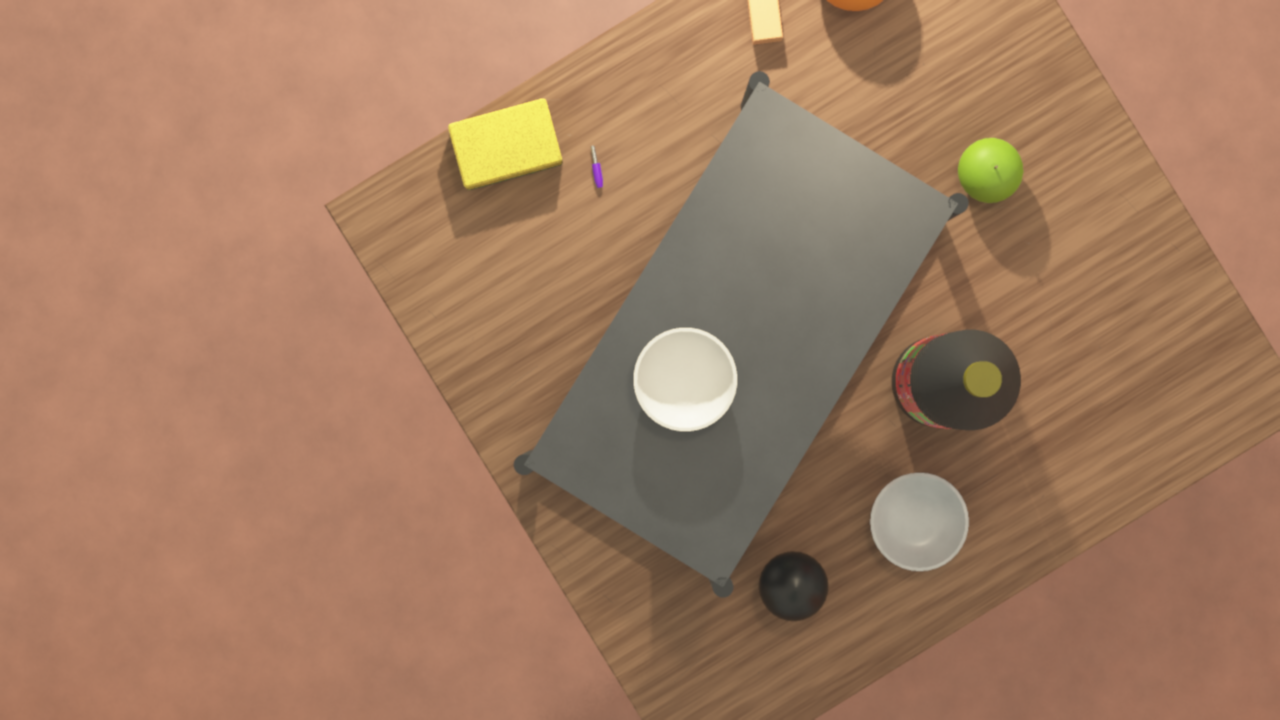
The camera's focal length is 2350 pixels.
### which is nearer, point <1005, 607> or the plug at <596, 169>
the plug at <596, 169>

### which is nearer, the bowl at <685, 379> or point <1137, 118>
the bowl at <685, 379>

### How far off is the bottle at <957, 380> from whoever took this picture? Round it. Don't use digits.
two hundred centimetres

